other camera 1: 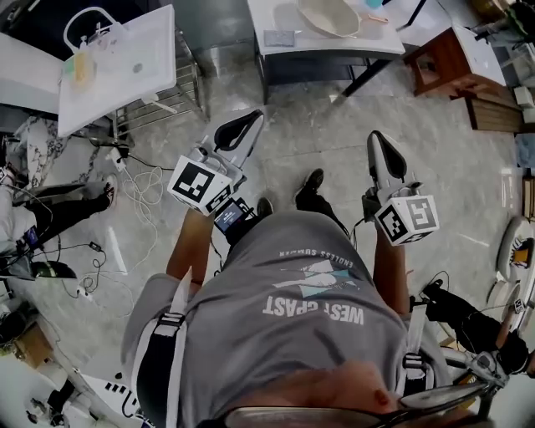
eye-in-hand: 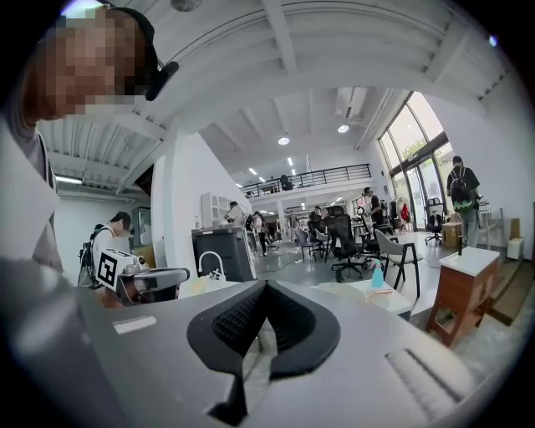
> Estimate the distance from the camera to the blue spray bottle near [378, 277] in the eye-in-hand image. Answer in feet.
2.1
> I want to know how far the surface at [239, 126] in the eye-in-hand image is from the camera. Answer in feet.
17.3
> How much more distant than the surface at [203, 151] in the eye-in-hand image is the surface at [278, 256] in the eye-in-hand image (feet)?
3.5
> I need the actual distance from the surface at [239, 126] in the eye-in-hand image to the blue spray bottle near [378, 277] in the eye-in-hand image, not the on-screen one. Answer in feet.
23.1
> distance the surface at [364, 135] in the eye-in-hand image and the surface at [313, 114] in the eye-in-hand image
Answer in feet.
8.7
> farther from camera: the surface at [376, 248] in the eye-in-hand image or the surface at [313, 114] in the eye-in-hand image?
surface at [313, 114] in the eye-in-hand image
